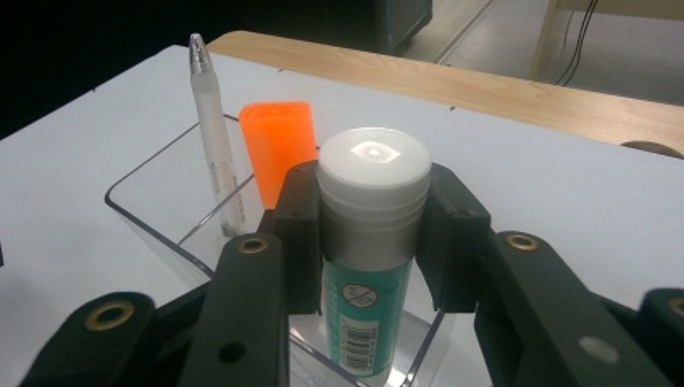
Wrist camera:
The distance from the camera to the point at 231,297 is 57 mm.
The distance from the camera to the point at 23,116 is 586 mm.
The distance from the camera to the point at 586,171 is 244 mm.
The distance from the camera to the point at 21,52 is 560 mm.
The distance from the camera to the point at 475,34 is 1902 mm.
